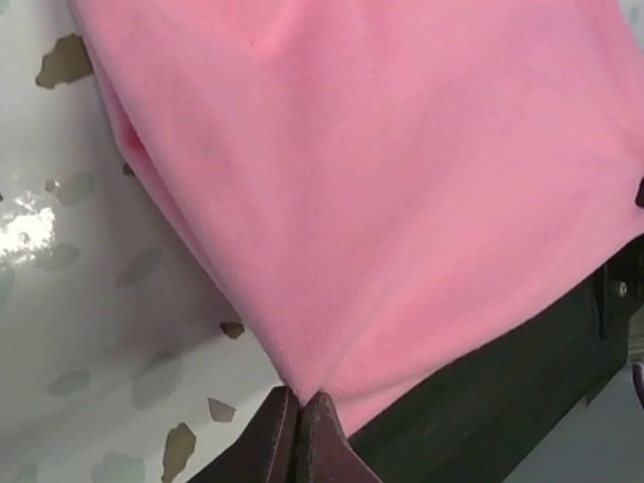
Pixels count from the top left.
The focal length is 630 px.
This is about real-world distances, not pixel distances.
For the log: distance between the point at (224,251) and the point at (459,266)? -> Somewhere around 8.3 cm.
Say the depth of the point at (528,277). -> Approximately 22.1 cm.
So how far away from us is the point at (82,419) in this picture? -> The point at (82,419) sits about 17.6 cm away.
how much farther is the point at (487,115) compared to the point at (24,192) -> I'd say 7.8 cm.
Along the camera's depth axis, how much farther is the point at (459,266) than the point at (224,251)? -> 4.8 cm more distance.
Tell me the distance from the viewpoint to the point at (411,31). -> It's 22.3 cm away.
